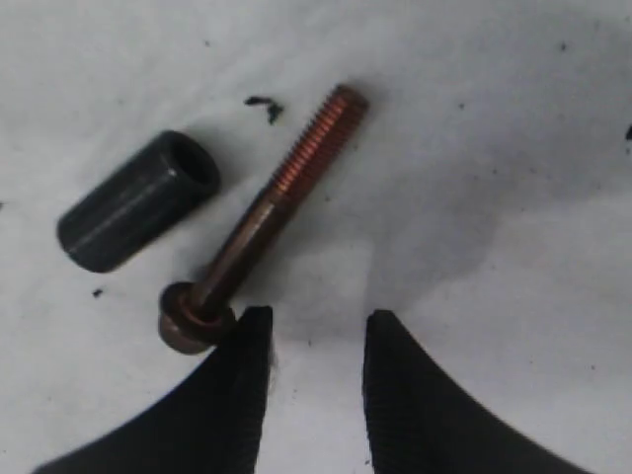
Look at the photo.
Tell me the distance from the viewpoint to the bolt near x=267, y=211.
=> about 11.0 centimeters
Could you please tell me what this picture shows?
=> The picture shows a reddish-brown bolt and a black hollow cylinder lying on a pale surface scattered with small dark specks, with two dark gripper fingers at the bottom edge.
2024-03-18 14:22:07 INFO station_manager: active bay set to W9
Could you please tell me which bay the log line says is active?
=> The active bay is W9.
Estimate the true distance between the bolt near x=267, y=211 and the sleeve near x=138, y=200.
=> about 2.8 centimeters
The sleeve near x=138, y=200 — how wide is it in reality?
=> about 1.6 centimeters
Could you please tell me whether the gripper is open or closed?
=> The gripper is open.
